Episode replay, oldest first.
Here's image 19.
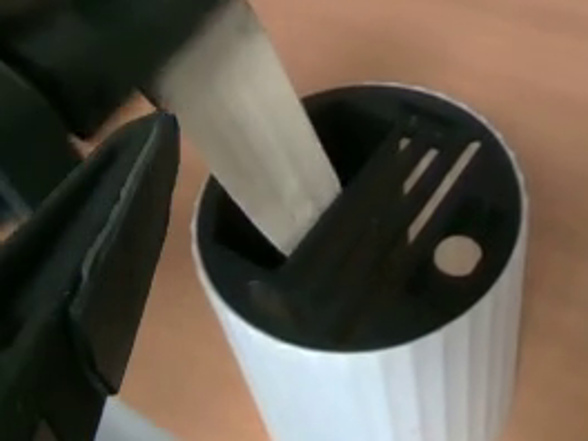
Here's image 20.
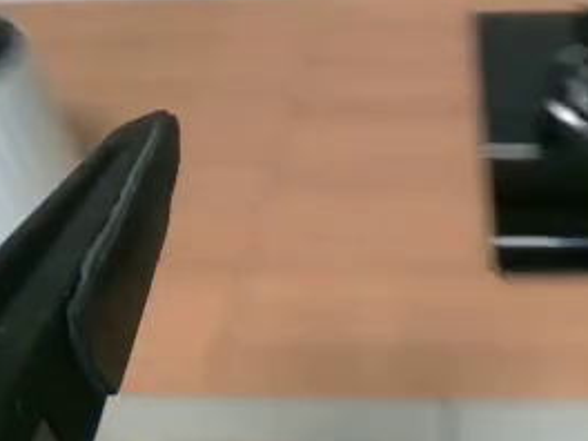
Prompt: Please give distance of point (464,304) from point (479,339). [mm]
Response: approximately 32 millimeters

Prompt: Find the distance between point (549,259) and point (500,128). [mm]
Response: approximately 166 millimeters

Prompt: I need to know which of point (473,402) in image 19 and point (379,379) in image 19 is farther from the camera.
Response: point (473,402) in image 19

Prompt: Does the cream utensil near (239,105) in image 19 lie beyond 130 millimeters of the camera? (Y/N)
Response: Y

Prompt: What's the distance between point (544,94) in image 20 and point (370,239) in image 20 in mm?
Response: approximately 251 millimeters

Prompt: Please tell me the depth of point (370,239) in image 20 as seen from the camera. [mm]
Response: approximately 570 millimeters

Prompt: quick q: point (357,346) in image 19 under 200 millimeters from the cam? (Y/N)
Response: N

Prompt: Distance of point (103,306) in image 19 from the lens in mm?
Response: approximately 99 millimeters

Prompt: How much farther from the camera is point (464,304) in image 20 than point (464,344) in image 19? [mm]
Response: 207 millimeters

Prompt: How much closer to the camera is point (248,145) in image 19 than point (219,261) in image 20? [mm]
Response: 290 millimeters

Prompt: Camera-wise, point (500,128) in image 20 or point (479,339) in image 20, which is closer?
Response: point (479,339) in image 20

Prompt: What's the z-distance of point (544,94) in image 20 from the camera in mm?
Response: approximately 675 millimeters

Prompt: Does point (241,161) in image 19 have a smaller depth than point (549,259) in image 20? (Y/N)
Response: Y

